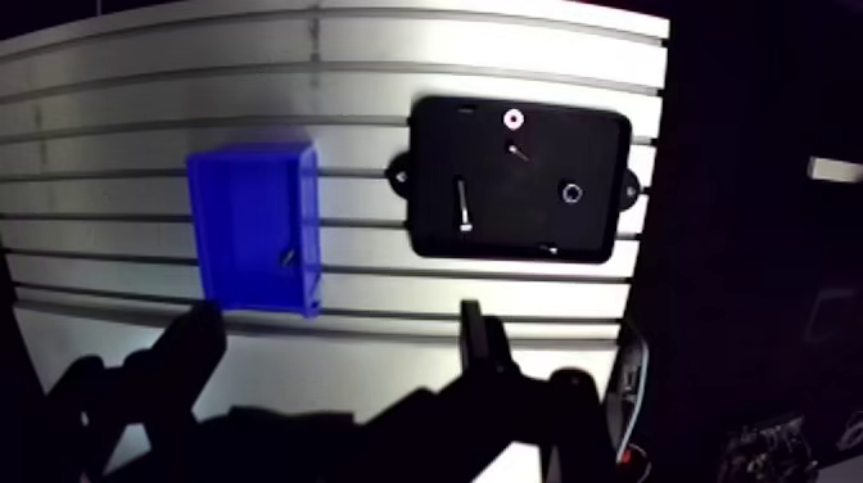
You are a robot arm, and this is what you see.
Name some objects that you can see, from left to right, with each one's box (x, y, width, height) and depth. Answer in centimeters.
1. blue plastic bin: [187, 144, 134, 173]; 46.7 cm
2. small screw: [561, 182, 22, 22]; 45.2 cm

